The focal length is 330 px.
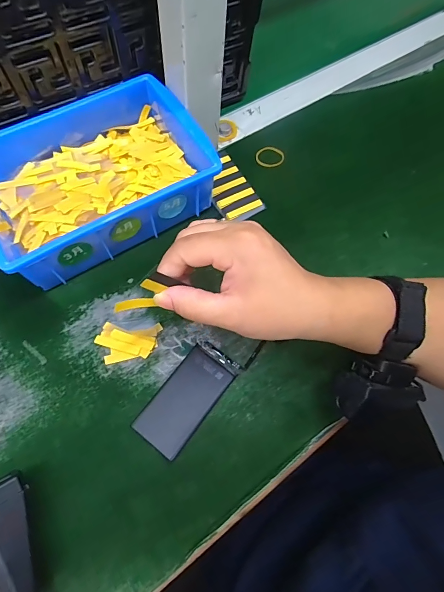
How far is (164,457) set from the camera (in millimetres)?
255

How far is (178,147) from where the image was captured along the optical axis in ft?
1.10

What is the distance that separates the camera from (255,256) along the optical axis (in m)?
0.20

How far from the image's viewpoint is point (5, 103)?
281 millimetres

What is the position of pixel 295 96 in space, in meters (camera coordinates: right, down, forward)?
(0.093, -0.254, 0.426)

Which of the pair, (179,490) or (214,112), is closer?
(179,490)

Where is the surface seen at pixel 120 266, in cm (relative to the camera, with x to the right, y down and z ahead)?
(-9.8, -2.9, 32.6)

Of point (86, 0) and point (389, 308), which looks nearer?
point (389, 308)

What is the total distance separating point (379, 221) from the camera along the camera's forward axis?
0.36m

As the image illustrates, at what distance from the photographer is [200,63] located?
283 millimetres

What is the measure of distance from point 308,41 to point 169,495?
42.92 inches

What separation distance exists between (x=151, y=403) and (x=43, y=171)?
0.24 metres

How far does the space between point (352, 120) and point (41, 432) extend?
53.2cm

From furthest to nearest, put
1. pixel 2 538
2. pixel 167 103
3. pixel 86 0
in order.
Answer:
pixel 167 103 > pixel 86 0 > pixel 2 538

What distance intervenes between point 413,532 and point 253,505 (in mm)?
104

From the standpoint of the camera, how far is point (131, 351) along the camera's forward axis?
28.4cm

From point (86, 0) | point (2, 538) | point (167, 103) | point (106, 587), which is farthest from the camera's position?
point (167, 103)

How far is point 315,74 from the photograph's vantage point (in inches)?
18.22

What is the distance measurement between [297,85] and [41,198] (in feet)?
1.17

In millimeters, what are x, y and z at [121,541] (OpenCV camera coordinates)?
(-70, 171, 235)

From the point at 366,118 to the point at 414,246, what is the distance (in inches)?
9.30

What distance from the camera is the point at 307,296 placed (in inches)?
8.13

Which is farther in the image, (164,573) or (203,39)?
(203,39)
